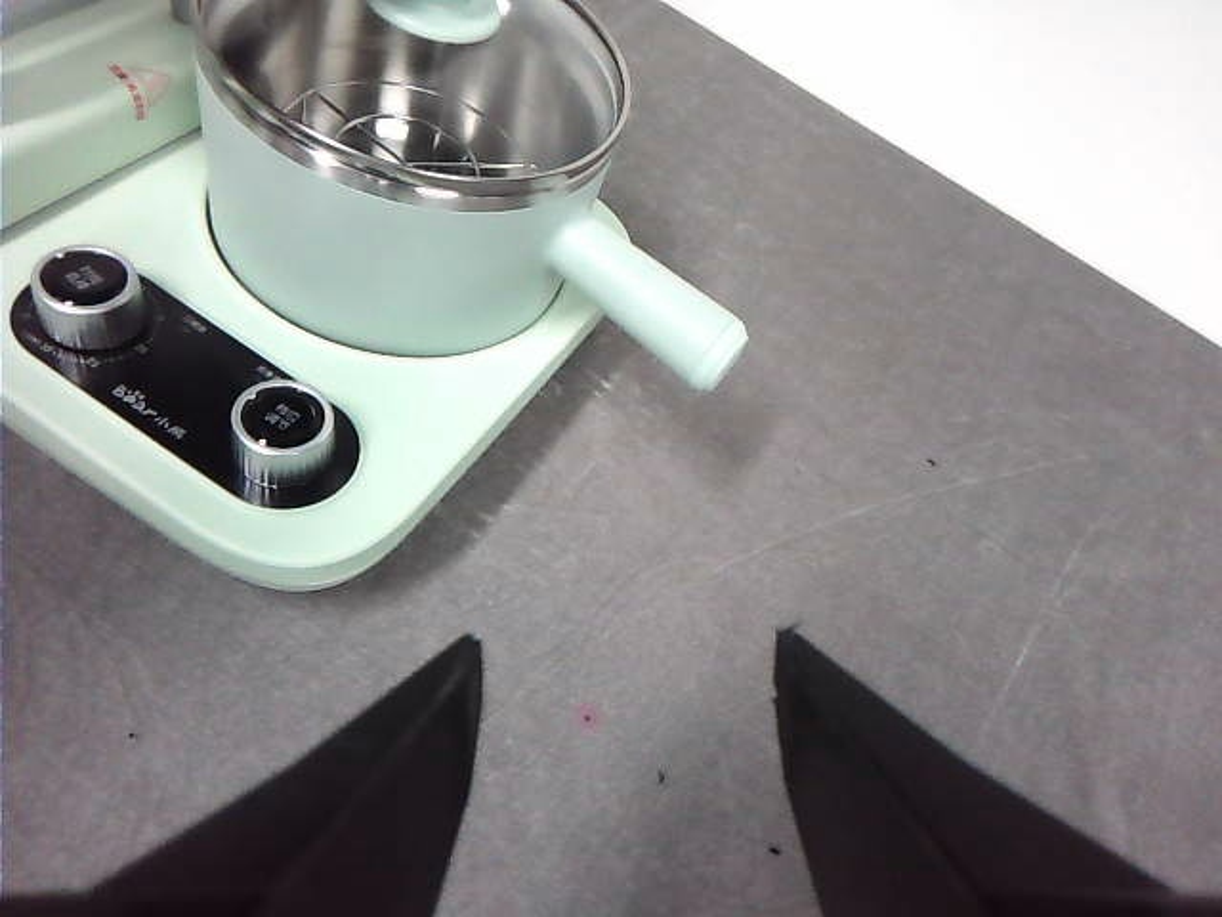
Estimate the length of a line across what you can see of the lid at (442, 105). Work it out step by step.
True size ~ 14.2 cm
Edges: (226, 105), (627, 105)
Apparent size = 627 - 226 = 401 px
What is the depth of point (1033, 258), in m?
0.65
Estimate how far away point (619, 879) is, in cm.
32.0
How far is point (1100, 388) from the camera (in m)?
0.58
